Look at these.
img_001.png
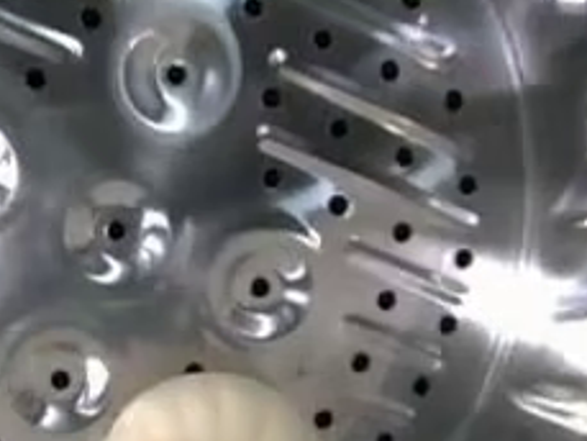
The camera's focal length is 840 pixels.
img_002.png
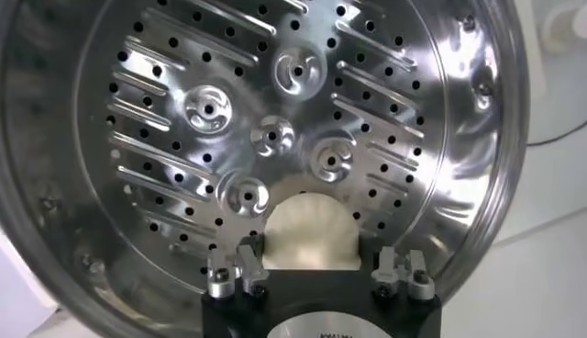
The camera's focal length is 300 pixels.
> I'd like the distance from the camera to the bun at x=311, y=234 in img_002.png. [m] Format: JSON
{"estimate_m": 0.229}
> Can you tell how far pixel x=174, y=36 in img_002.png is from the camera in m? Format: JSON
{"estimate_m": 0.209}
